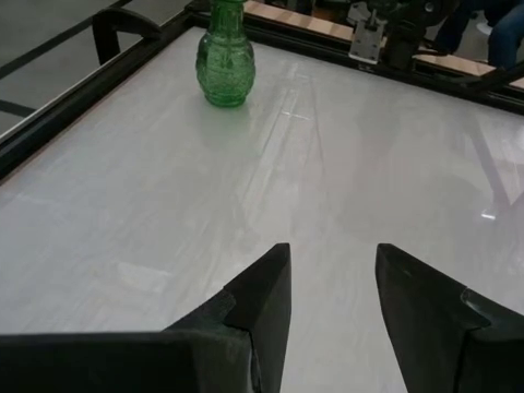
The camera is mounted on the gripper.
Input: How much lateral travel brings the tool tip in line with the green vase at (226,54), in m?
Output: The left/right gap between the gripper fingers and the green vase at (226,54) measures 0.100 m to the left.
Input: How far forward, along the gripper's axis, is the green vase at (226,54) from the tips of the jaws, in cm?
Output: The forward offset of the green vase at (226,54) from the gripper's fingertips along the gripper's axis is 35.3 cm.
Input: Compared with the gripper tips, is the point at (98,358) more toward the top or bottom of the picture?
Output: The point at (98,358) is closer to the bottom edge than the gripper tips.
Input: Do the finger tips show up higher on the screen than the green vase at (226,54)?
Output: No.
